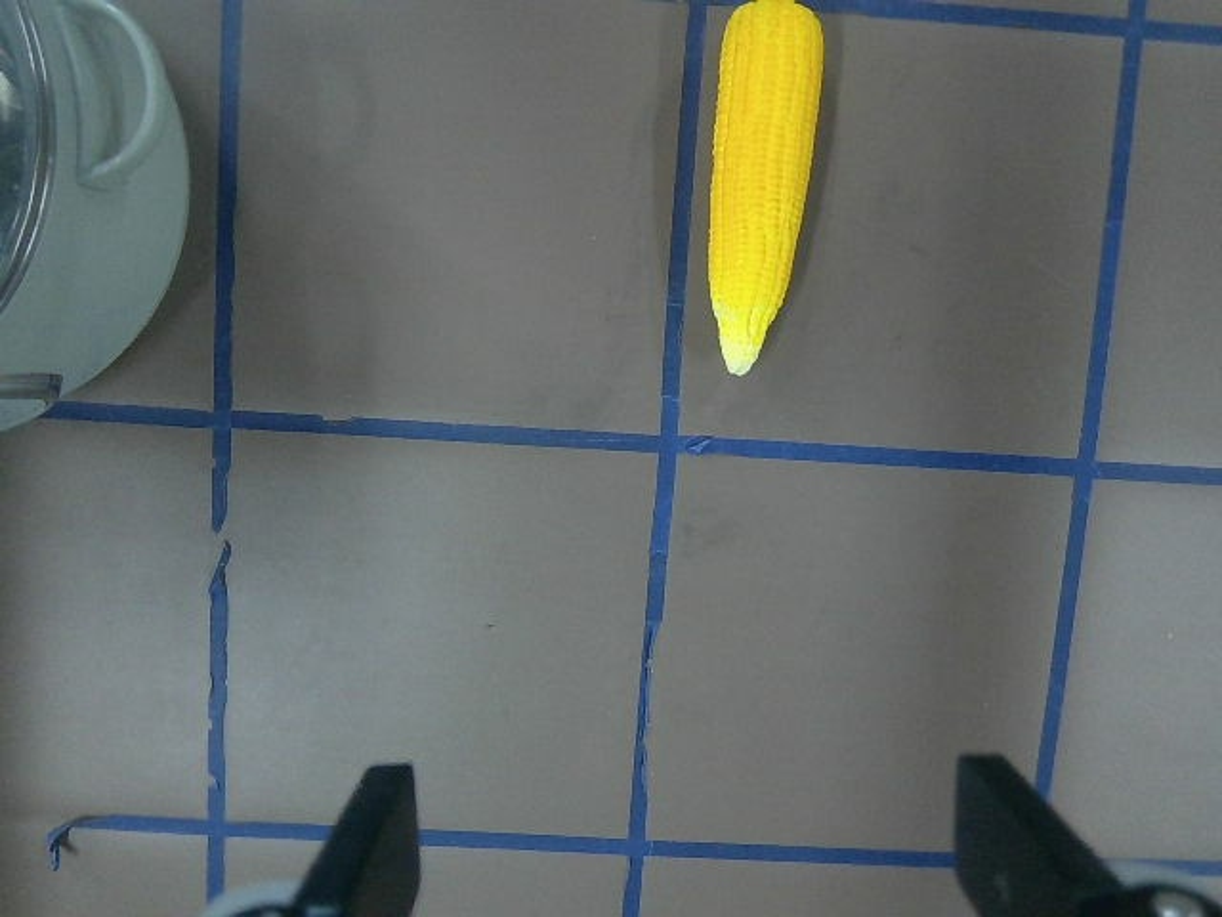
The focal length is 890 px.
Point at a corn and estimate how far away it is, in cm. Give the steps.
Pixel: (764, 172)
Edges: (712, 183), (809, 192)
Size in pixels = √((809 - 712)² + (192 - 183)²) = 97 px
True size ≈ 4.8 cm
Depth = focal length · true size / size in pixels = 890 · 4.8 / 97 = 44.0 cm
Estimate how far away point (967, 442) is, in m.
0.495
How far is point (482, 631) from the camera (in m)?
0.503
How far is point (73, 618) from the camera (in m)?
0.496
